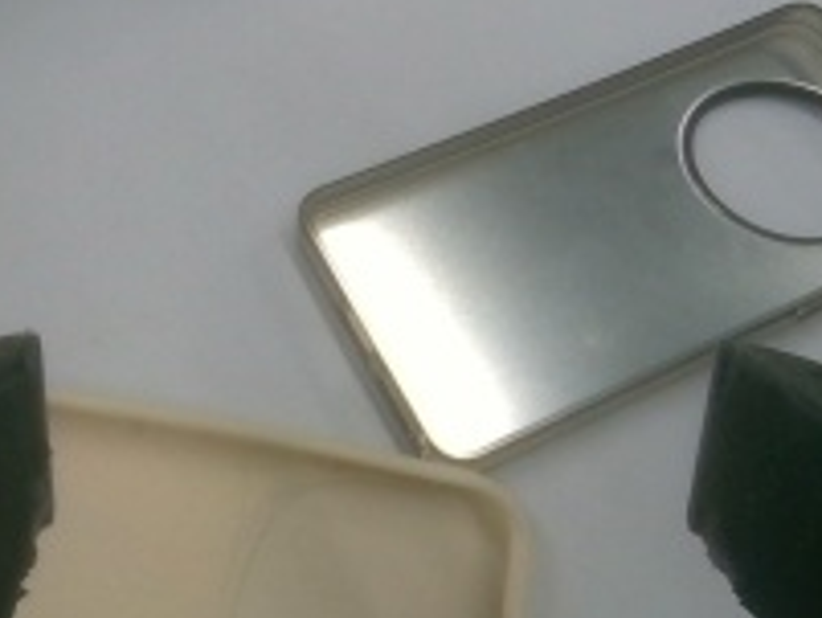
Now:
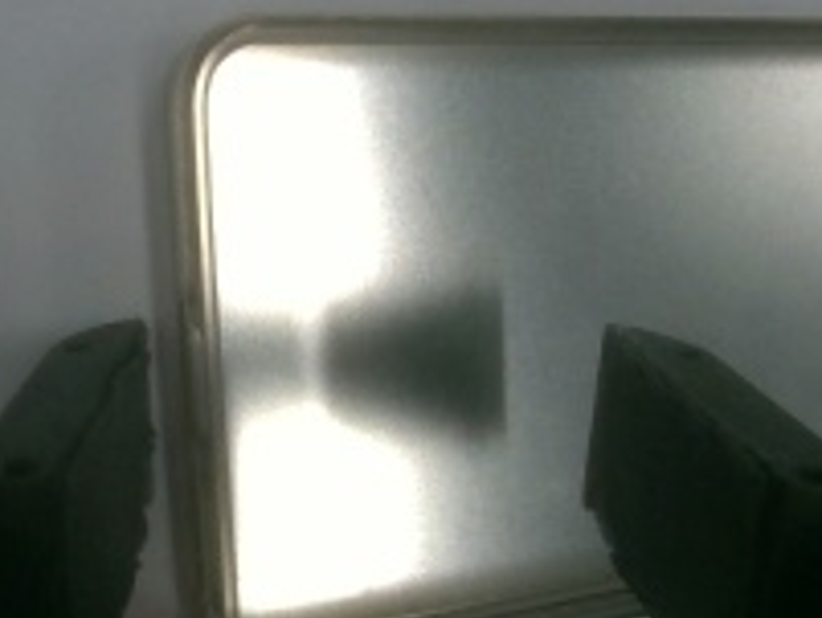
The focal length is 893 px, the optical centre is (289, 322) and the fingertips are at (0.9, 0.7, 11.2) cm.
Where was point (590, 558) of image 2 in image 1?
[629, 367]
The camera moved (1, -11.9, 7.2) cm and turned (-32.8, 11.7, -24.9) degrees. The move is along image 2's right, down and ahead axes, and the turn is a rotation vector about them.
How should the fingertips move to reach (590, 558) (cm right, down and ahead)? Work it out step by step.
Same point in image 1: (629, 367)
Lens distortion: small
Without the rotation = (629, 367) rotated by (32.8, -11.7, 24.9) degrees = (520, -45)
Shift in y = -45 − 558 = -603 px
Pixels from centre = -45 − 322 = -367 px
Depth = (focal length × move down − pixels from centre × move ahead) ÷ shift = (893 × (-11.9) − (-367) × 7.2) ÷ (-603) = (-10626.7 − (-2642.4)) ÷ (-603) = -7984.3 ÷ (-603) = 13.2 cm
Right of the camera = (x − centre x) × depth ÷ focal length = (590 − 289) × 13.2 ÷ 893 = 4.4 cm
Down from the camera = (y − centre y) × depth ÷ focal length = (558 − 322) × 13.2 ÷ 893 = 3.5 cm
From the fingertips = (right, down, depth) − fingertips = (4.4, 3.5, 13.2) − (0.9, 0.7, 11.2) = (3.5, 2.8, 2.0) cm
Between the fingers? no
